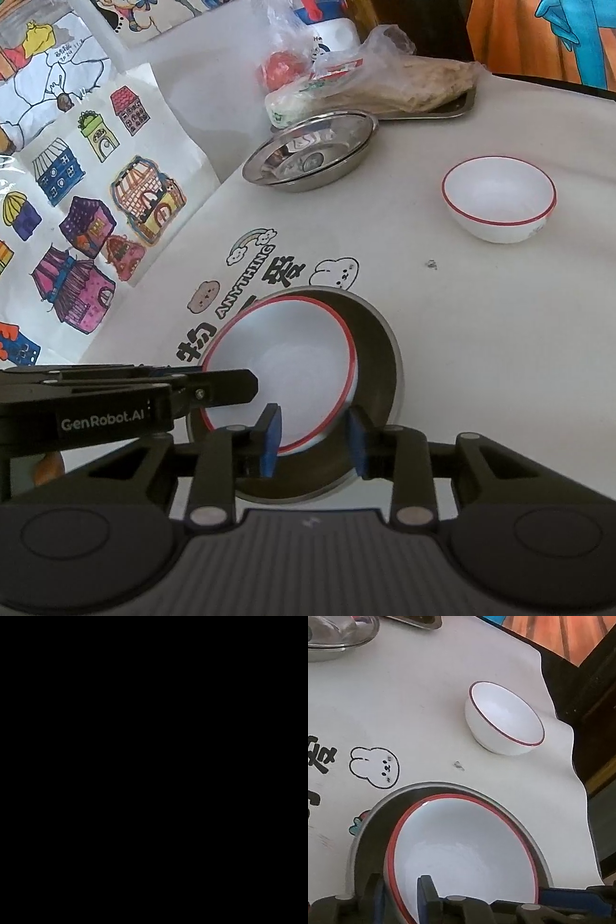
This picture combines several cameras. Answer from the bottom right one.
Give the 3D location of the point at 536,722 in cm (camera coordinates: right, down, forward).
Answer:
(8.2, -5.2, 36.3)

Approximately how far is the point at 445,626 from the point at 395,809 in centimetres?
40.3

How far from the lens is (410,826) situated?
0.165 metres

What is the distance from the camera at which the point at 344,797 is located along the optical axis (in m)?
0.228

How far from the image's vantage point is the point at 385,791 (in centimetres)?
25.0

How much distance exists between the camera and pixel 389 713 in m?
0.307

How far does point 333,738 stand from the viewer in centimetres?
25.6

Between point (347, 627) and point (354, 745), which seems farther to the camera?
point (347, 627)

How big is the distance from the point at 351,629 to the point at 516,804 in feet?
0.819

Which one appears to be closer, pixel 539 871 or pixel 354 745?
pixel 539 871

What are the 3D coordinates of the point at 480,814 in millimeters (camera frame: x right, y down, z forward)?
(10, 25, 191)

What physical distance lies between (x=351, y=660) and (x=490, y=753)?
0.174 m

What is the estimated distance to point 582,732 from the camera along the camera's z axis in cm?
114.3

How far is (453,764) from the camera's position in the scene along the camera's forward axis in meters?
0.305

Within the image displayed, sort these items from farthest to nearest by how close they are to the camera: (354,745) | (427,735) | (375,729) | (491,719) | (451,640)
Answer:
(451,640), (491,719), (427,735), (375,729), (354,745)

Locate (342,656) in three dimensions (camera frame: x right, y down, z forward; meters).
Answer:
(-0.120, -0.122, 0.327)

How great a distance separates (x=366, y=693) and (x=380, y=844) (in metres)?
0.191

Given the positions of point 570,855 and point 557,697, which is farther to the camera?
point 557,697

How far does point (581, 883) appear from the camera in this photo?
11.82 inches

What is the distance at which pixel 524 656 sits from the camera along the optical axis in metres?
0.570

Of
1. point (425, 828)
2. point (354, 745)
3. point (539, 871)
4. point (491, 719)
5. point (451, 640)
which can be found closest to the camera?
point (425, 828)

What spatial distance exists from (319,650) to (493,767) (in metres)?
0.199

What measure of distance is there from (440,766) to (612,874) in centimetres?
78.7
